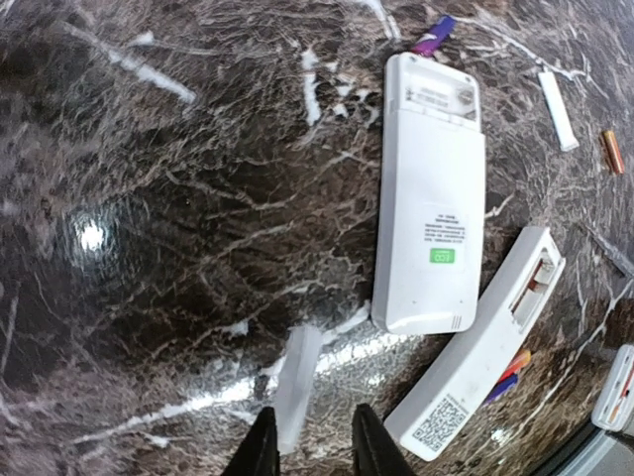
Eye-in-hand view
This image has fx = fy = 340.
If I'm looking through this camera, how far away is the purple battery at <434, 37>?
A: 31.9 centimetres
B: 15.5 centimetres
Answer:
B: 15.5 centimetres
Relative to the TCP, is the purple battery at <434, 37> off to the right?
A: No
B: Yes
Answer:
B: Yes
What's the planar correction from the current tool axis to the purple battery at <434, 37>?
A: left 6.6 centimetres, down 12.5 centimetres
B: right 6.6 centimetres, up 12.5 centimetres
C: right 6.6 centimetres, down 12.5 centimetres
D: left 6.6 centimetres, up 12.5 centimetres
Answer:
B: right 6.6 centimetres, up 12.5 centimetres
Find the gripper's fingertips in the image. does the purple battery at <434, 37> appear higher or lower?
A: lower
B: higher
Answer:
B: higher
